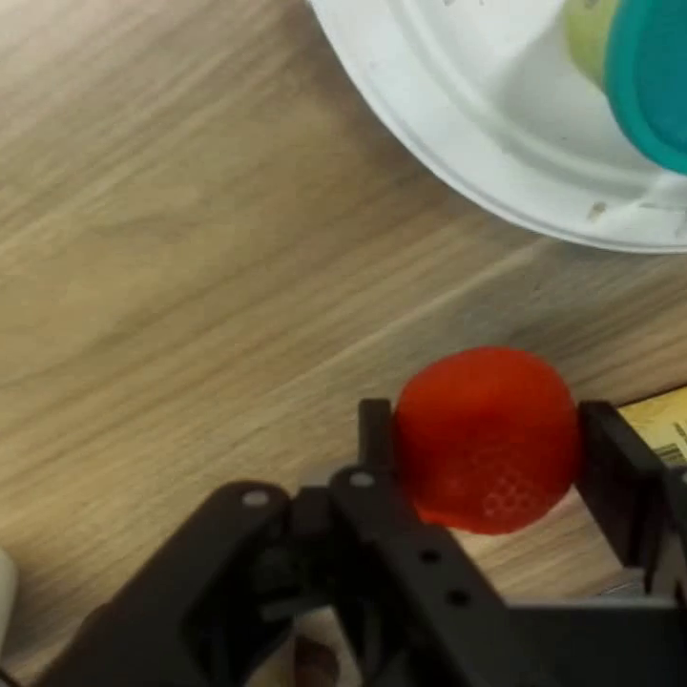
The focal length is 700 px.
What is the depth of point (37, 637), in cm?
30.5
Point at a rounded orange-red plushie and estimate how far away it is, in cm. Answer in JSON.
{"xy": [487, 441], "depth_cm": 15.1}
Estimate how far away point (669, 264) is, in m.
0.223
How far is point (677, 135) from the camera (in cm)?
14.8
